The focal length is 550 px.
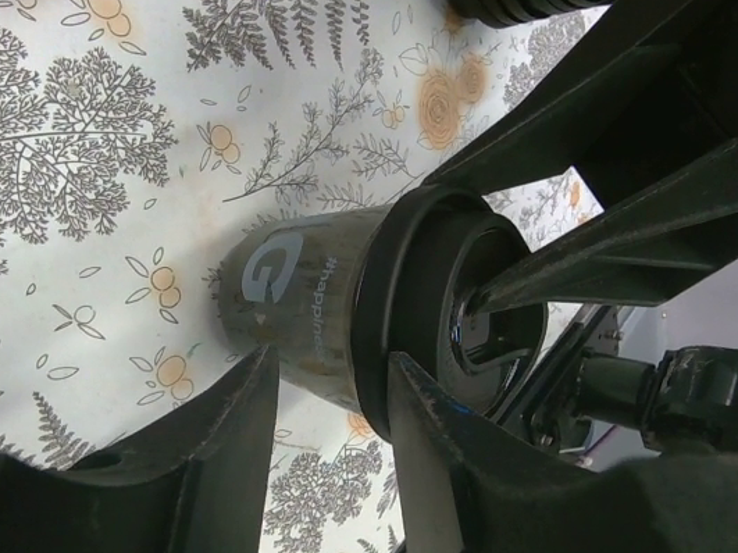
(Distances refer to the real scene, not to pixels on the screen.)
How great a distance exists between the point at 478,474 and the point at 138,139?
174 millimetres

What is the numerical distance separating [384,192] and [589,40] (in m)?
0.141

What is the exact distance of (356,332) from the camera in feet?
0.498

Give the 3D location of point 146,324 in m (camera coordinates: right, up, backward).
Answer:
(-0.084, -0.018, -0.200)

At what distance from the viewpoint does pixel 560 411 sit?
498 millimetres

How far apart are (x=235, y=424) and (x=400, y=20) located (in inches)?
10.27

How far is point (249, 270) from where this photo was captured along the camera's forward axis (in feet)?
0.673

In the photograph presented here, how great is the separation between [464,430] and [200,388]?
0.158 m

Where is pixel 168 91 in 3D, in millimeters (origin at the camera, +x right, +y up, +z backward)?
(-74, 68, -199)

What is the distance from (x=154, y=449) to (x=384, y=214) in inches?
4.43

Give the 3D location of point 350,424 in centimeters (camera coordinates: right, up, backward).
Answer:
(-1.0, -8.1, -29.4)

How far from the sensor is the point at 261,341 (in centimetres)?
19.9

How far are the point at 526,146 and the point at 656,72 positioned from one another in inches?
1.83

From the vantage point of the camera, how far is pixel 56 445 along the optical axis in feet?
0.586

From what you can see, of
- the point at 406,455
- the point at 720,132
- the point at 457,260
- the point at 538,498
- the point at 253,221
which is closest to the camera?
the point at 538,498

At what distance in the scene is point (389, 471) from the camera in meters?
0.325

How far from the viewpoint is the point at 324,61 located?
255mm

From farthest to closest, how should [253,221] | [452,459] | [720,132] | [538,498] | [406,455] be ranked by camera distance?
[253,221] > [720,132] > [406,455] > [452,459] > [538,498]

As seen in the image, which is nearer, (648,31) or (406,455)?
(406,455)

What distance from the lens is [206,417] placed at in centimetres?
9.1

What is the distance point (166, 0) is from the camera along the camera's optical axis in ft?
0.639

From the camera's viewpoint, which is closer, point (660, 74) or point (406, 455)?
point (406, 455)

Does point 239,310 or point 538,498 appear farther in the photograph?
point 239,310
